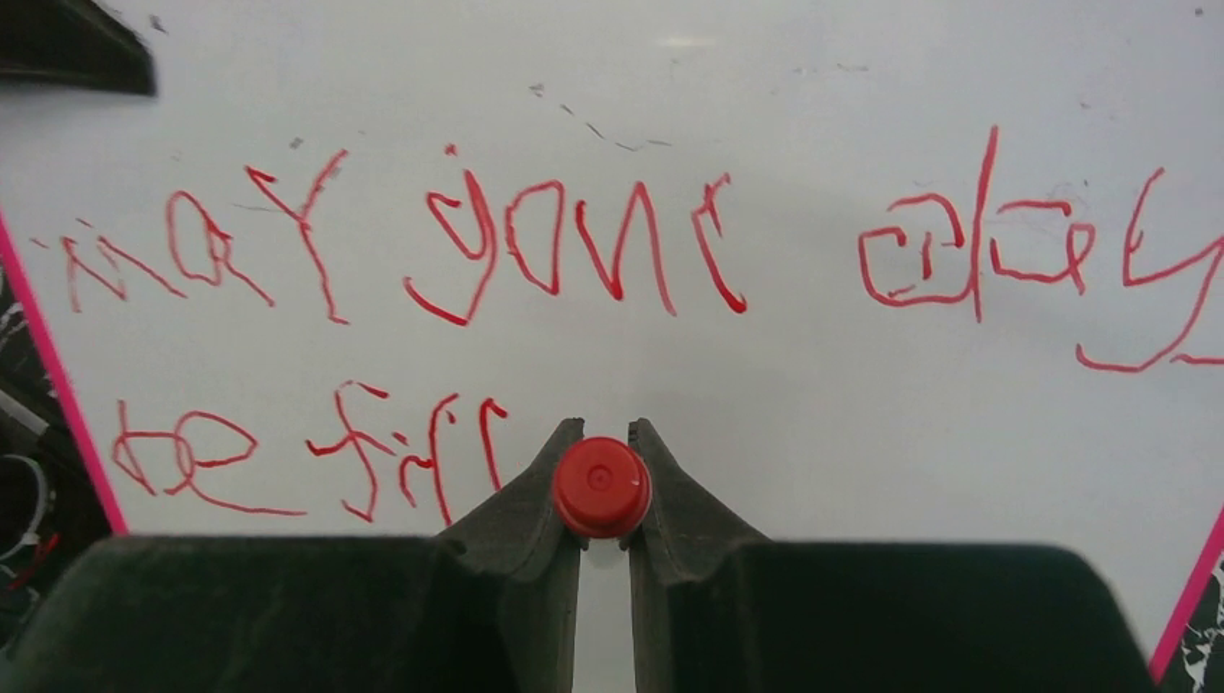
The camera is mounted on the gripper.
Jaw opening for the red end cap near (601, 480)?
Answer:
approx. 1.5 centimetres
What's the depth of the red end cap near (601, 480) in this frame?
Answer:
approx. 9.7 centimetres
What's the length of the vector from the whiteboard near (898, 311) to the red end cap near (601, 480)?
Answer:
approx. 13.3 centimetres
